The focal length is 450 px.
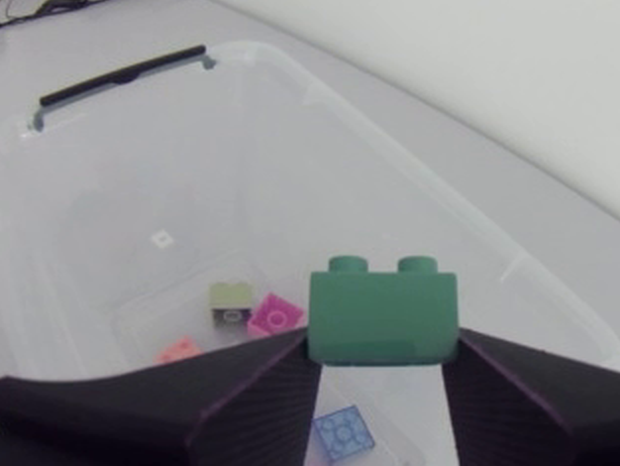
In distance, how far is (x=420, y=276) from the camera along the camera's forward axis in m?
0.095

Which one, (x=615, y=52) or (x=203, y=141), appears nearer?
(x=203, y=141)

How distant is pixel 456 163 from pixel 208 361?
0.464 m

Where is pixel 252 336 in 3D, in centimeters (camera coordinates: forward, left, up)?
(31.4, 4.2, -7.3)

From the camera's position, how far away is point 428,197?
7.79 inches

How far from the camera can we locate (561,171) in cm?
48.9

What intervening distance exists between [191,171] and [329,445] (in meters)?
0.199

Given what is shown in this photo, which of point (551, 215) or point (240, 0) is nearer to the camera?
point (551, 215)

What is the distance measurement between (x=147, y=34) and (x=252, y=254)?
483 millimetres

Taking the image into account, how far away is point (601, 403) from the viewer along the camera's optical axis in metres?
0.044

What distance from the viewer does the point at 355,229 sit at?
0.245 m

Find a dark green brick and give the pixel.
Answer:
(383, 308)

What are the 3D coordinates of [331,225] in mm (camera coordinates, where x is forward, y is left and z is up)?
(261, -13, 5)

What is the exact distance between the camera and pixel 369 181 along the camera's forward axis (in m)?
0.224

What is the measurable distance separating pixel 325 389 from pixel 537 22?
42.8 centimetres

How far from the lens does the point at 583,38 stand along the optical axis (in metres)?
0.382

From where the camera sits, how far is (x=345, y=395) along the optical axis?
1.004ft

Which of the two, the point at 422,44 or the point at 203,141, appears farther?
the point at 422,44
